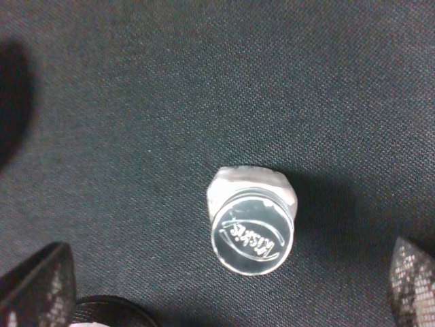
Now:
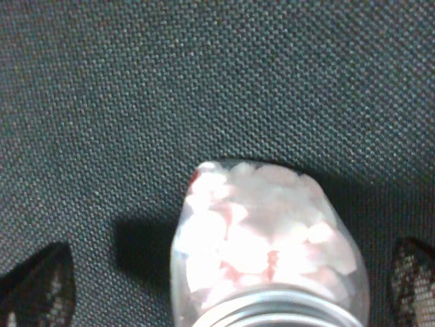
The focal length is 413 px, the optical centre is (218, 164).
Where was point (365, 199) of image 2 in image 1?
[315, 187]
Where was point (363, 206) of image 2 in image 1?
[315, 191]
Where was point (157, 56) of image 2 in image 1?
[194, 113]
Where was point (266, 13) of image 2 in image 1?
[250, 88]
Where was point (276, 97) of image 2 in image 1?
[259, 131]
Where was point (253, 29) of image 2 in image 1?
[244, 96]
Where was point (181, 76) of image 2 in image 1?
[207, 123]
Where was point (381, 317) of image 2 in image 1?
[336, 263]
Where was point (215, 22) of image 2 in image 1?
[224, 94]
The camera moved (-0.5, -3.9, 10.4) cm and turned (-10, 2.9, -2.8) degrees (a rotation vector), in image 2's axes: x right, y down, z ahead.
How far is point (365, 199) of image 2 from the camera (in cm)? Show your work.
Match in image 1: (315, 187)
Lens distortion: small
Corrected for the turn = (315, 187) rotated by (10, -2.9, 2.8) degrees = (294, 119)
Parallax in y = 119 - 199 = -80 px
Pixels from centre = 119 - 164 = -45 px
Depth = (focal length * move down - pixels from centre * move ahead) / parallax = (413 * (-3.9) - (-45) * 10.4) / (-80) = (-1610.7 - (-468)) / (-80) = -1142.7 / (-80) = 14.3 cm
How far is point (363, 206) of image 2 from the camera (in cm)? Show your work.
Match in image 1: (315, 191)
Lens distortion: small
Corrected for the turn = (315, 191) rotated by (10, -2.9, 2.8) degrees = (294, 123)
Parallax in y = 123 - 206 = -83 px
Pixels from centre = 123 - 164 = -41 px
Depth = (focal length * move down - pixels from centre * move ahead) / parallax = (413 * (-3.9) - (-41) * 10.4) / (-83) = (-1610.7 - (-426.4)) / (-83) = -1184.3 / (-83) = 14.3 cm
